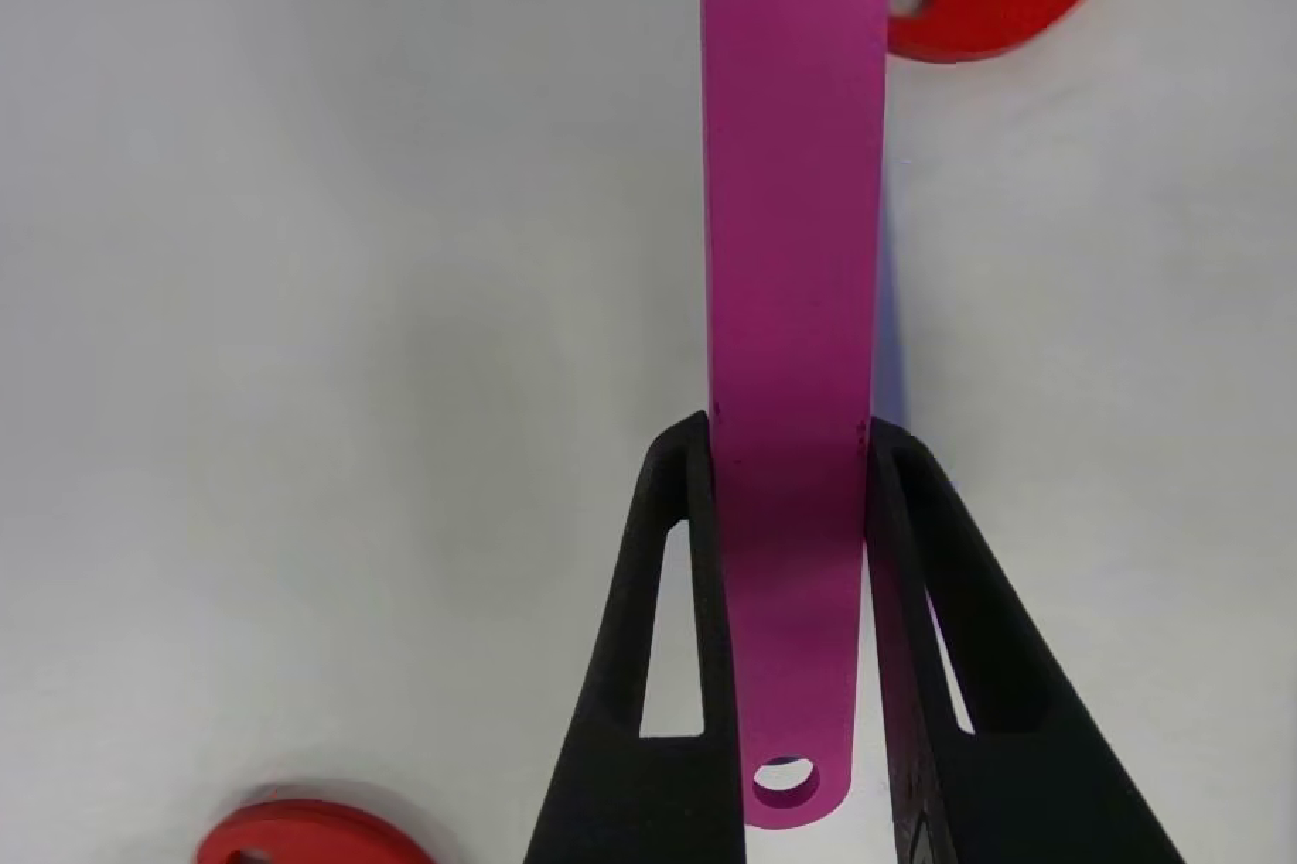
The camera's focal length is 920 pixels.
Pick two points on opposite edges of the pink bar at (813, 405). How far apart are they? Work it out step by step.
Actual size ~ 2.1 cm
Endpoints: (712, 405), (869, 405)
Size in the image = 869 - 712 = 157 px
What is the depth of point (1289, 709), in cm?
19.2
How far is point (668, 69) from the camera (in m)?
0.167
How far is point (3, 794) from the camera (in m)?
0.175
